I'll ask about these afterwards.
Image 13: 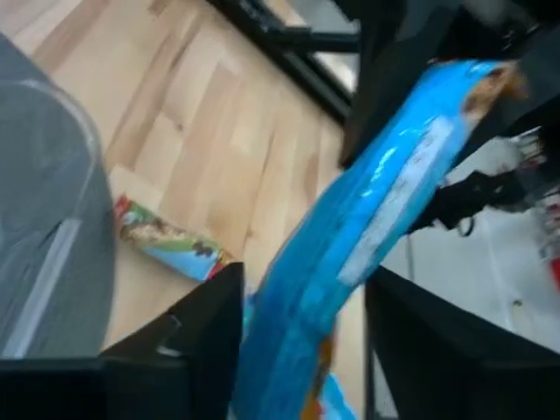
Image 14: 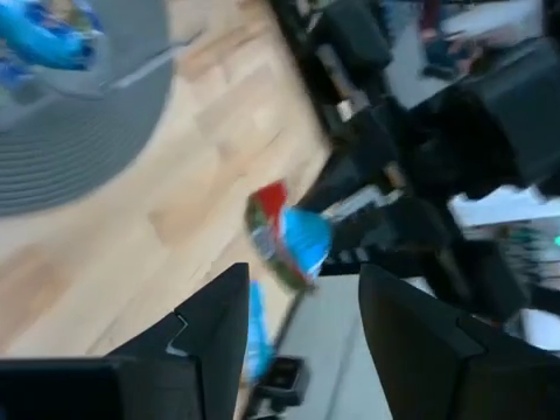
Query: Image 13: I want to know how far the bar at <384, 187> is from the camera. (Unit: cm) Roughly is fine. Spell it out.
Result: Nine centimetres
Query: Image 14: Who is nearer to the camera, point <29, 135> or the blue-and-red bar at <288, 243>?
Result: The blue-and-red bar at <288, 243>
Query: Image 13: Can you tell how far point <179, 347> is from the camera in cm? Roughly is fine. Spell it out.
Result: Six centimetres
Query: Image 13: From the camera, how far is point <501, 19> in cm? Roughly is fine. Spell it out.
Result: Thirteen centimetres
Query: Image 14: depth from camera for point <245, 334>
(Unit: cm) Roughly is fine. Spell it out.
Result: Ten centimetres
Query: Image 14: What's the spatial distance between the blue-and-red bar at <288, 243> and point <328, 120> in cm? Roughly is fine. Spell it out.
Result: Sixty centimetres
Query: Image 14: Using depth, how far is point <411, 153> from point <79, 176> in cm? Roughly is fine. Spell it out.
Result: Twenty-four centimetres
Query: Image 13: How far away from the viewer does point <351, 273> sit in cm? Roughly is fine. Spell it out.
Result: Nine centimetres
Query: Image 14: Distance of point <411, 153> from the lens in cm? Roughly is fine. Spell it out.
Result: Twenty centimetres
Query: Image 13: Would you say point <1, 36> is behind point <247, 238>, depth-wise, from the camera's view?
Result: No
